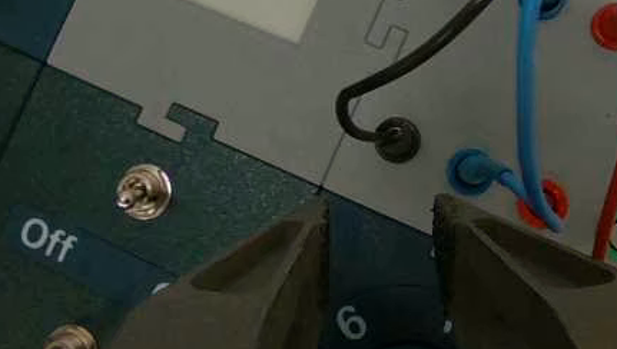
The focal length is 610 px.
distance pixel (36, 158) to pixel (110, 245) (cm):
4
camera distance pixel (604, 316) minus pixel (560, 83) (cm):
-9
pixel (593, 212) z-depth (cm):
17
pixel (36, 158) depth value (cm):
20
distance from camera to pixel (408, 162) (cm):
18
